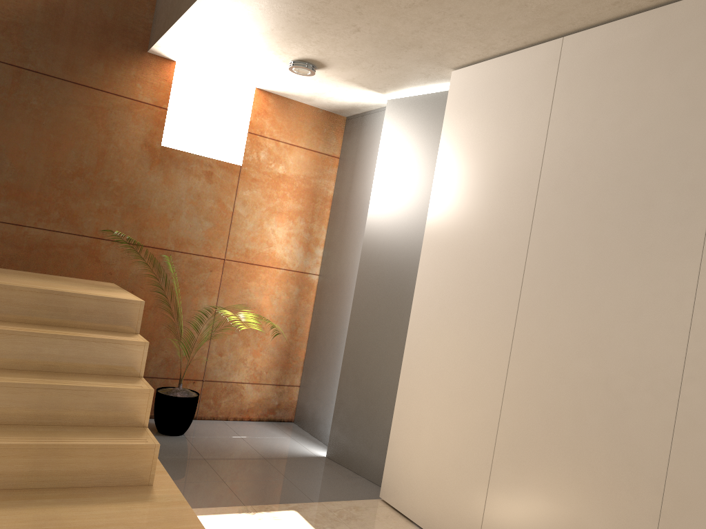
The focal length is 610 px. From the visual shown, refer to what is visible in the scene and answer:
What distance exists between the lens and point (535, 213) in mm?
2807

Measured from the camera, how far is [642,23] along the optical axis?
2.48 meters

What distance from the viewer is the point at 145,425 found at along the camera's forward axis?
2.88m

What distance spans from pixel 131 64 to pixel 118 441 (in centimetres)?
266

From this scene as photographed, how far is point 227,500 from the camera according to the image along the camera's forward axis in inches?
125

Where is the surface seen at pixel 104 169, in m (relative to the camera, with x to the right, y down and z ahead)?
(-1.67, -0.64, 4.10)

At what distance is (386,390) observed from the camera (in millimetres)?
3852

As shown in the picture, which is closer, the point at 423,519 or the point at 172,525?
the point at 172,525

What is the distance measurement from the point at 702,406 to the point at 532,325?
793 millimetres

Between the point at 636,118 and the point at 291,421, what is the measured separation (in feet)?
11.6

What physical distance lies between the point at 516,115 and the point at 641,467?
1.69 metres

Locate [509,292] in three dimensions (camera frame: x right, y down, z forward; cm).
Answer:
(73, 13, 287)

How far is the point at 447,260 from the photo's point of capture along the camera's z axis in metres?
3.29

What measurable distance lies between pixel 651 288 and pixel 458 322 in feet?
3.48

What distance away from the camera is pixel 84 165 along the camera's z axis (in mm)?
4037

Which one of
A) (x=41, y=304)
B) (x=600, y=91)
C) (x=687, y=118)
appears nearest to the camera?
(x=687, y=118)

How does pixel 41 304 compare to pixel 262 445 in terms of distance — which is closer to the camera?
pixel 41 304

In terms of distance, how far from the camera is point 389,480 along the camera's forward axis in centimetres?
342

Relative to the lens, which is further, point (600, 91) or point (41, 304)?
point (41, 304)

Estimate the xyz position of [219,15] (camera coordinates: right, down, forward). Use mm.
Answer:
(-724, -1353, 3320)

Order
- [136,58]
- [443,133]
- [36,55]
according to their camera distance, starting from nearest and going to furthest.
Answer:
1. [443,133]
2. [36,55]
3. [136,58]

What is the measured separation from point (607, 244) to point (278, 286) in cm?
286

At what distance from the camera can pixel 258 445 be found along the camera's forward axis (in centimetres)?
418
